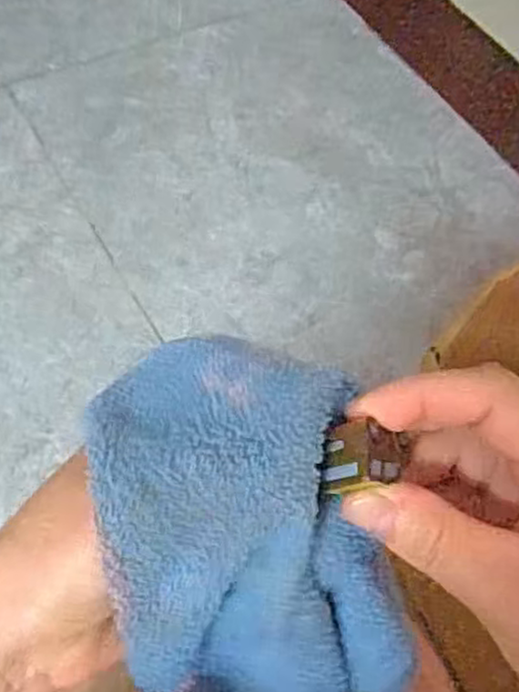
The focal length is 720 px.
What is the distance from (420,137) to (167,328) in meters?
0.540

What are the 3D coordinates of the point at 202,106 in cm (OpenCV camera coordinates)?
(-9.1, -38.1, 116.9)

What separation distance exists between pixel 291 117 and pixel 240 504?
106.1 cm

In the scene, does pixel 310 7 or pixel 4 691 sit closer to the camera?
pixel 4 691

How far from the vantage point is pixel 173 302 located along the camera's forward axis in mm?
935

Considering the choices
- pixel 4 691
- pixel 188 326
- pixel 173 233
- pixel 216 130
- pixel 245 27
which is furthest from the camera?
pixel 245 27

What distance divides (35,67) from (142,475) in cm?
115.1

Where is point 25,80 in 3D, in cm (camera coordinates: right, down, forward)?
(-37.3, -42.3, 116.3)

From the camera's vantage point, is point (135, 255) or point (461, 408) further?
point (135, 255)

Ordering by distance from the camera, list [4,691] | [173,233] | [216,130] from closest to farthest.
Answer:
[4,691]
[173,233]
[216,130]

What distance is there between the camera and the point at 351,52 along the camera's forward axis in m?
1.278

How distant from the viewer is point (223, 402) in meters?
0.219

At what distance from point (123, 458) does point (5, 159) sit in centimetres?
97.7

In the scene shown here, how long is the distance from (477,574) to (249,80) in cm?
113.8

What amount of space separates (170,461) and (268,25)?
126.6 cm

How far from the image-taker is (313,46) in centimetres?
128.4

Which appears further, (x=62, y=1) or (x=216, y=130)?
(x=62, y=1)

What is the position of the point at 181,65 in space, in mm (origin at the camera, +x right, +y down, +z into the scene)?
(-131, -469, 1232)

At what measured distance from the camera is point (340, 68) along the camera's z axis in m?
1.251

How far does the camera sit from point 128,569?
7.55 inches

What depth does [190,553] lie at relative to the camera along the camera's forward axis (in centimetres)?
19.6

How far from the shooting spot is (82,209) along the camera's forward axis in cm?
102.1

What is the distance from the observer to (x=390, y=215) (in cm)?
106.2
